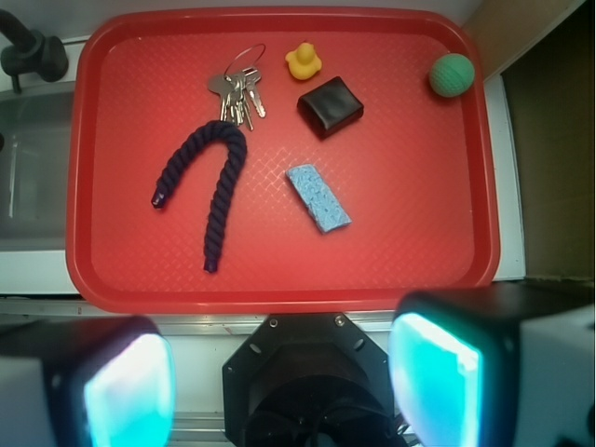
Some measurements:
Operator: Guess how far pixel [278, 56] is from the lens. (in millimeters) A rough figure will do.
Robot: About 312 millimeters.
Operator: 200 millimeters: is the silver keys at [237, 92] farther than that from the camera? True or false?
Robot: True.
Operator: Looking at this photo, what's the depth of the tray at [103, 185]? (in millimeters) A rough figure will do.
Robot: About 295 millimeters.
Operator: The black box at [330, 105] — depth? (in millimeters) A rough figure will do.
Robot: About 284 millimeters.
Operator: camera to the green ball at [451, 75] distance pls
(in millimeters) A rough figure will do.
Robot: About 283 millimeters.
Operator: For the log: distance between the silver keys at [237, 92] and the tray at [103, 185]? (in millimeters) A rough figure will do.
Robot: About 161 millimeters.
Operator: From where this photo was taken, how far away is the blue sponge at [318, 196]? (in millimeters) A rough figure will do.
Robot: About 276 millimeters.
